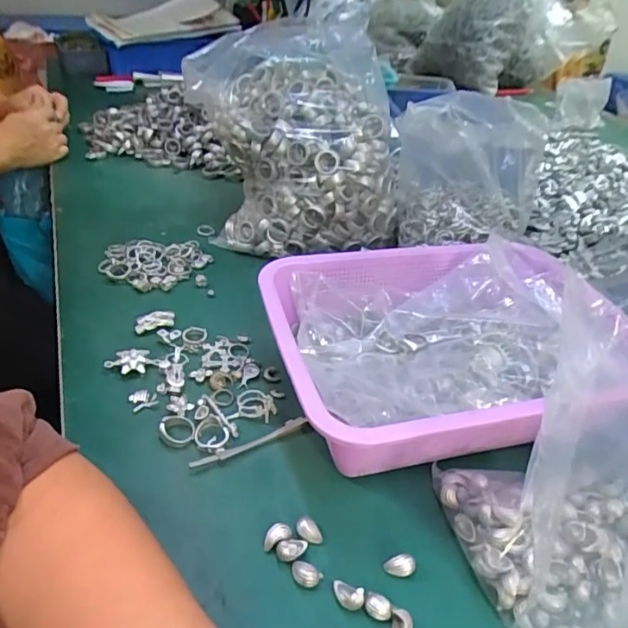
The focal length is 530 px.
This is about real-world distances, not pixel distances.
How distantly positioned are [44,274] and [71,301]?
37.6cm

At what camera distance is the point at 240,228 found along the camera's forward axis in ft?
2.089

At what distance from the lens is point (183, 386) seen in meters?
0.449

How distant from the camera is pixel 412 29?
1442 mm

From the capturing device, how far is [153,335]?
1.642 ft

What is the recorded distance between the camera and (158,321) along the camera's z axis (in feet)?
1.680

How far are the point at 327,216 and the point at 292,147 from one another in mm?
81

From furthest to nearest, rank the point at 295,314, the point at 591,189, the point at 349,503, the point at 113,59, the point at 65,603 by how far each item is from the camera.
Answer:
the point at 113,59 → the point at 591,189 → the point at 295,314 → the point at 349,503 → the point at 65,603

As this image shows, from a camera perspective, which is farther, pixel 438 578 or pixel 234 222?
pixel 234 222

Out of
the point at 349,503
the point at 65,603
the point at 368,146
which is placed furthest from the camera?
the point at 368,146

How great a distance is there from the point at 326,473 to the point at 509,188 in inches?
16.26

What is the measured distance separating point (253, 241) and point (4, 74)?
1.845 m

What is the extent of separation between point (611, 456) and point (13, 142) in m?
0.807

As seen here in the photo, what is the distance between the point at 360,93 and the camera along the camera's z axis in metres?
0.579

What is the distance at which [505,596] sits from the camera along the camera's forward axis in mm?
319

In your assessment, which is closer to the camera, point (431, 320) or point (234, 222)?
point (431, 320)

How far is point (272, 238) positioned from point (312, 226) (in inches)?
2.14

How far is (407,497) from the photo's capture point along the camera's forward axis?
381mm

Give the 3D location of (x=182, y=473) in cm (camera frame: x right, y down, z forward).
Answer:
(-9.5, 11.5, 38.3)

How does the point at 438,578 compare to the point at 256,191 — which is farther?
the point at 256,191

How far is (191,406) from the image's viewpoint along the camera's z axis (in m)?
0.429

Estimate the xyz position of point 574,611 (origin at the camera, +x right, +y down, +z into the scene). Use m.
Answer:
(0.154, 0.176, 0.309)

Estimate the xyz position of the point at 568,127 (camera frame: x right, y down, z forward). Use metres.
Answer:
(0.542, -0.398, 1.126)
